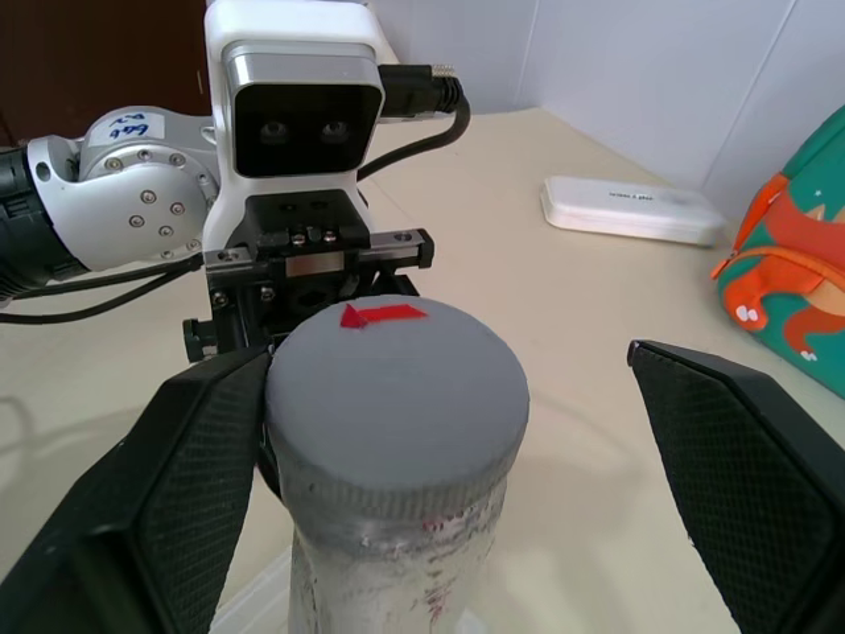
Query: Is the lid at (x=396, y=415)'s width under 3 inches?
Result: Yep.
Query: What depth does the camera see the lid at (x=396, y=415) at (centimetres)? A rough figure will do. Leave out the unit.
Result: 9
